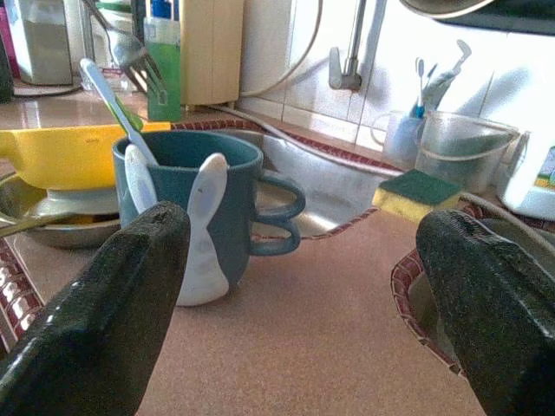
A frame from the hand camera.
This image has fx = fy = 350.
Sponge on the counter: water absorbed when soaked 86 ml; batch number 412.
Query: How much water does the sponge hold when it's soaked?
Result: 86 ml
Query: depth from camera for the spot at (294, 107)
(Unit: millimetres) Just the number.
Result: 724
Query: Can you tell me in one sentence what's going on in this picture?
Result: A gripper's two dark fingers reach over a kitchen counter by a sink, where mugs with spoons and a fork, a yellow bowl, a sponge and other kitchen items are sitting.
Query: Is the blue mug located at (205, 213) at less than 98 millimetres from the camera? (yes/no)
Result: No
Query: In three-dimensional space, how far apart are the spot at (32, 252) and the spot at (294, 107) (millimetres)? Just the number.
Result: 572
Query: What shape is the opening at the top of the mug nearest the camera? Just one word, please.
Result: Round
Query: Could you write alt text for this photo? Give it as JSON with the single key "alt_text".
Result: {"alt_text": "Mugs holding cutlery on a kitchen counter beside a metal sink, with dark gripper fingers in the foreground"}
